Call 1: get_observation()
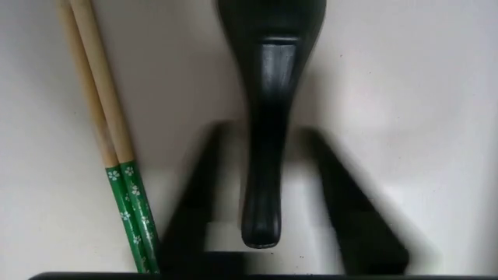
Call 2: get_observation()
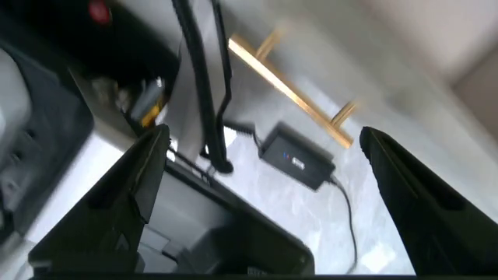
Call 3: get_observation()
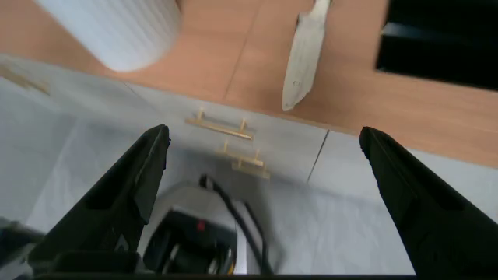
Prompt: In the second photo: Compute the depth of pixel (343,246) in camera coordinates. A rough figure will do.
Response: Approx. 85 cm.

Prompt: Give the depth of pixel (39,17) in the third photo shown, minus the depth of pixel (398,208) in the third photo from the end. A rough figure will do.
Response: 28 cm.

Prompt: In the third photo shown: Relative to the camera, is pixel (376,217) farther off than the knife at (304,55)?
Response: Yes.

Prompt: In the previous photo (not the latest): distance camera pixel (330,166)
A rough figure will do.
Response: Approx. 69 cm.

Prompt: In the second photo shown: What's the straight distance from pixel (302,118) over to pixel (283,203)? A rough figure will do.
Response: Approx. 29 cm.

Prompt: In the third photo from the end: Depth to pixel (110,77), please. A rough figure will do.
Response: Approx. 14 cm.

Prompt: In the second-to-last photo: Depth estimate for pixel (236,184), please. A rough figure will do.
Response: Approx. 76 cm.

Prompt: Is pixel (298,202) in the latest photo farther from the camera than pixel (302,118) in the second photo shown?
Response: Yes.

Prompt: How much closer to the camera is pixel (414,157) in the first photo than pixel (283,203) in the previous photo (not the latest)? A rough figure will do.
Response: 63 cm.

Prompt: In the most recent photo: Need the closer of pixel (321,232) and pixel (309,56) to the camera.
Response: Pixel (309,56).

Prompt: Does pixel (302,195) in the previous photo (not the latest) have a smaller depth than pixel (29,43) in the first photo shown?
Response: No.

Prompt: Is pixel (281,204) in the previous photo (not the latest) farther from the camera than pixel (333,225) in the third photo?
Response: No.

